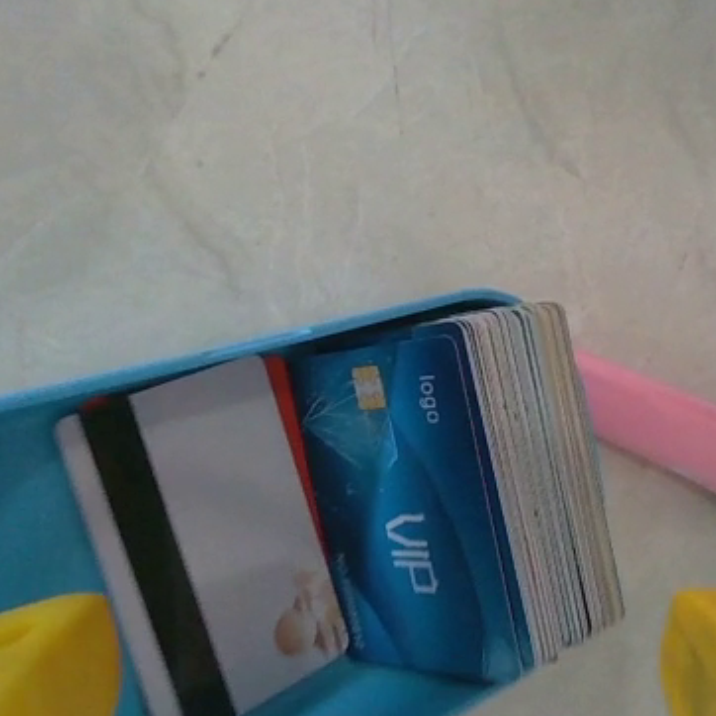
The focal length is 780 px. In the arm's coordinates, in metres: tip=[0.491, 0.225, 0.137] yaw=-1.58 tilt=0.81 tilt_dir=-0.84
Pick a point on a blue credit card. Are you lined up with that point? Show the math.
Blue credit card: at (390, 416)
Where the gripper would land if lowered vertically: (103, 519)
Gap right in the picture ≈ 0.060 m
Gap up in the picture ≈ 0.023 m
Picture right, in the arm's axes = (cos(yaw), sin(yaw)) = (cos(-1.58), sin(-1.58)) = (-0.009, -1.000)
Picture up, in the arm's axes = (-sin(yaw), cos(yaw)) = (1.000, -0.009)
Move = gap right × picture right + gap up × picture up = 0.060 × (-0.009, -1.000) + 0.023 × (1.000, -0.009) = (0.022, -0.060) m
New position = tip + move = (0.491, 0.225) + (0.022, -0.060) = (0.513, 0.165) m
Length of the move = √(0.022² + (-0.060)²) = 0.064 m
Lined up (within 0.02 m)? 0.064 ≥ 0.02, so no
